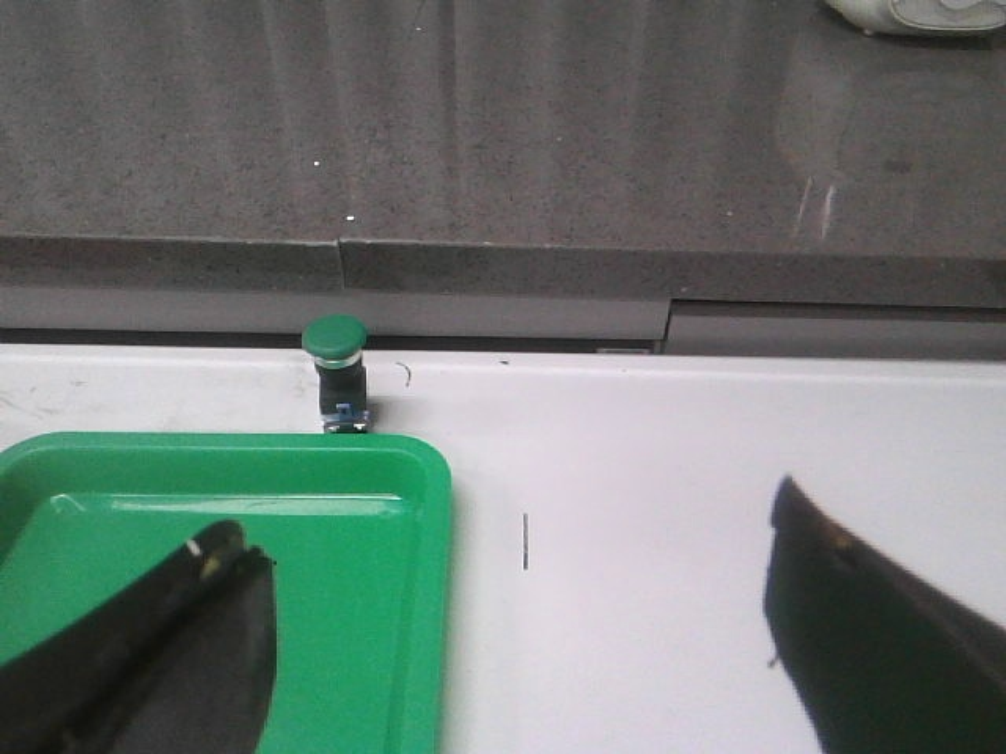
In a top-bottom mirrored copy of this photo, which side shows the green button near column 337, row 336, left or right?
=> left
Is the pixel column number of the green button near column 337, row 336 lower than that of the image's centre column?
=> yes
